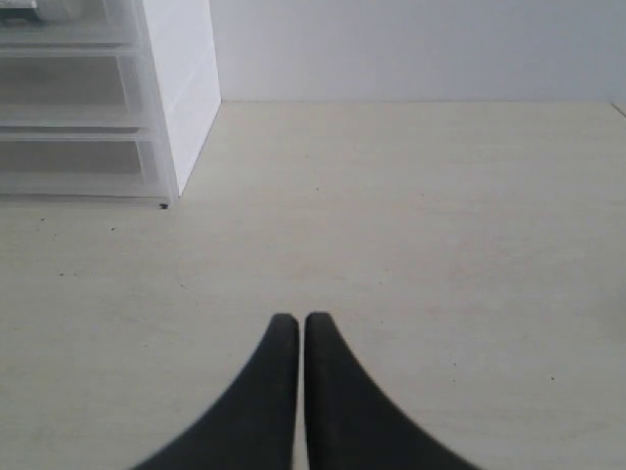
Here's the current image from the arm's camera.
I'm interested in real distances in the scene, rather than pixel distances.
the spot at (305,170)–the spot at (287,326) distance: 42.8cm
the spot at (621,266) distance to camera: 40.3cm
the spot at (116,442) distance from lens: 29.1cm
camera depth of the spot at (216,46): 62.7cm
the spot at (305,170) depth from viewpoint: 52.9cm
the spot at (128,206) observed depth: 47.8cm
the spot at (287,326) vs the spot at (353,57) nearer: The spot at (287,326)
